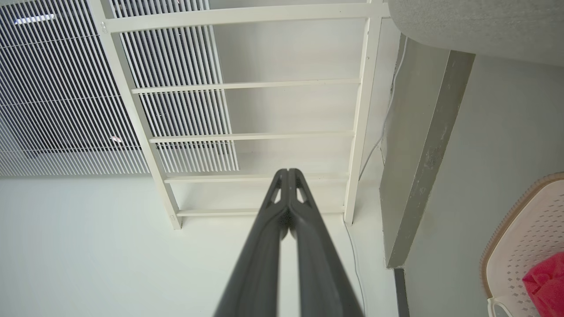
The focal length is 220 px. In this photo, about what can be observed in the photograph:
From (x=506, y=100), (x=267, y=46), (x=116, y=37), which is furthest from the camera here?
(x=267, y=46)

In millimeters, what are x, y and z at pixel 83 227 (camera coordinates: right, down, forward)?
(-1042, 363, 1089)

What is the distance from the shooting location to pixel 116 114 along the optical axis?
3.190 ft

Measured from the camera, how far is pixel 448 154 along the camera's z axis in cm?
66.5

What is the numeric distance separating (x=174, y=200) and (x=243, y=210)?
32.6cm

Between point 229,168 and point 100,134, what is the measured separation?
0.676 m

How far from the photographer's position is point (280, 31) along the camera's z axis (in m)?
0.865

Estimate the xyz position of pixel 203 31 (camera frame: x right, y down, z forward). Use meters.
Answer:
(-0.267, -0.431, 0.721)

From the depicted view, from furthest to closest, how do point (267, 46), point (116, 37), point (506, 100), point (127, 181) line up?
point (127, 181)
point (267, 46)
point (116, 37)
point (506, 100)

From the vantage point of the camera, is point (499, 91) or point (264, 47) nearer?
point (499, 91)

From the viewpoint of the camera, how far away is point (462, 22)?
0.210 m

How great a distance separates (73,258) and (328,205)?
1307 millimetres

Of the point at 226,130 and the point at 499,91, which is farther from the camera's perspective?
the point at 226,130

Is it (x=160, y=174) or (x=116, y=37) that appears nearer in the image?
(x=116, y=37)

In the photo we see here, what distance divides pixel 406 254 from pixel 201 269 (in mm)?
928

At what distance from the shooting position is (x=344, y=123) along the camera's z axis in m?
1.050

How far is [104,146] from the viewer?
1075 millimetres

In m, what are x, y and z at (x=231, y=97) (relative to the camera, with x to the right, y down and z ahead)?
(-0.239, -0.280, 1.000)

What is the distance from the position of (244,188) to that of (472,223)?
2.865ft

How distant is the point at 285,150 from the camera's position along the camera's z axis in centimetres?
110.8

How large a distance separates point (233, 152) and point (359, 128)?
0.531 metres

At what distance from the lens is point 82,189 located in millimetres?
1156

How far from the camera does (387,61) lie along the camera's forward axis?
861 mm
